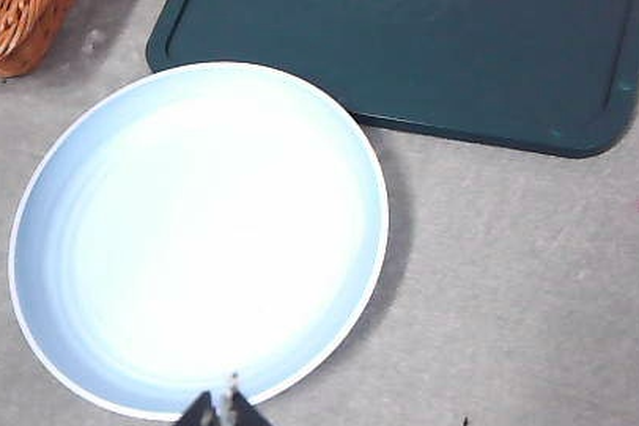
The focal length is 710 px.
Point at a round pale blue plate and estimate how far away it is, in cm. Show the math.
Location: (200, 236)
Endpoints: (10, 276), (388, 201)
Size in the image = √((388 − 10)² + (276 − 201)²) = 385 px
Physical size ≈ 19.8 cm
Depth = focal length × physical size ÷ size in the image = 710 × 19.8 ÷ 385 = 36.5 cm
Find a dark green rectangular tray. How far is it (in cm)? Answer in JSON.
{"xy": [422, 16], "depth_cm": 39.4}
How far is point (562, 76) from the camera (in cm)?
36.0
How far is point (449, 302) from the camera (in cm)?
33.7
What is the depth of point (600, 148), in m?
0.341
